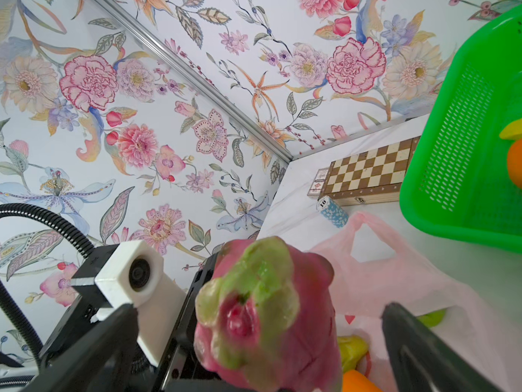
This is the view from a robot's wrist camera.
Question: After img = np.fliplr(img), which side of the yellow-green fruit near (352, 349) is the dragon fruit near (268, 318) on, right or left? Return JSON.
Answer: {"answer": "right"}

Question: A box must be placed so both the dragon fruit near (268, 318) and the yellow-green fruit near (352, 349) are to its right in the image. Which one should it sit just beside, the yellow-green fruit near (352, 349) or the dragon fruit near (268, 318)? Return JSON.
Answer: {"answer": "the dragon fruit"}

